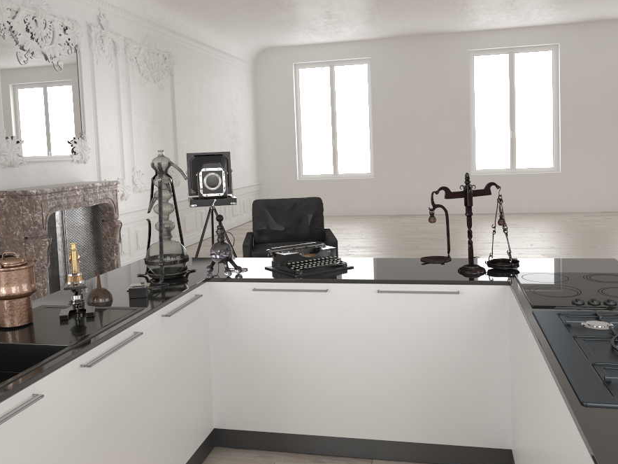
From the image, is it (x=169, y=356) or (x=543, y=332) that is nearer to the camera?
(x=543, y=332)

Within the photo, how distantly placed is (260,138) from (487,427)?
1168cm

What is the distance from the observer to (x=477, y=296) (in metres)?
2.87

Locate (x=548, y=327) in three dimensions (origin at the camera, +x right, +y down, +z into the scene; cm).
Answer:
(79, 32, 209)

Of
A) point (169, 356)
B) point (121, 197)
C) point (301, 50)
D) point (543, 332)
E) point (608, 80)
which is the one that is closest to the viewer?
point (543, 332)

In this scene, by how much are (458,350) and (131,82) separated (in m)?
6.73

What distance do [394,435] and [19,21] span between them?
5.41 metres

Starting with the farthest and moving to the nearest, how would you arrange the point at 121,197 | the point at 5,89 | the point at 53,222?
the point at 121,197 → the point at 53,222 → the point at 5,89

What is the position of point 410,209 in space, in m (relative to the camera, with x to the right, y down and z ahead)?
(2.21, -0.49, 13.58)

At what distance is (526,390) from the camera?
231 centimetres

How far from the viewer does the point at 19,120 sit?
606 cm

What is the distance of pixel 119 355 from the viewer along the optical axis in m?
2.30

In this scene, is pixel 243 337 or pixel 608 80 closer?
pixel 243 337

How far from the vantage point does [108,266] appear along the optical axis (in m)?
7.08

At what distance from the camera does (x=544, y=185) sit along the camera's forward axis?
12.9 metres

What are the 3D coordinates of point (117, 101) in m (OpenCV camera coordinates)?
(-2.50, -1.70, 7.92)

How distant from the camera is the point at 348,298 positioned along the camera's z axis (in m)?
3.00

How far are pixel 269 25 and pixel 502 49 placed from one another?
16.7ft

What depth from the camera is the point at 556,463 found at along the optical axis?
5.67 feet

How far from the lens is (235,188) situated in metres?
12.4

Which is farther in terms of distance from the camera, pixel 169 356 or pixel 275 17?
pixel 275 17

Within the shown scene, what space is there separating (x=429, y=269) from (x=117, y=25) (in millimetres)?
6363

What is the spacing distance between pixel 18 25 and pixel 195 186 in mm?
2430
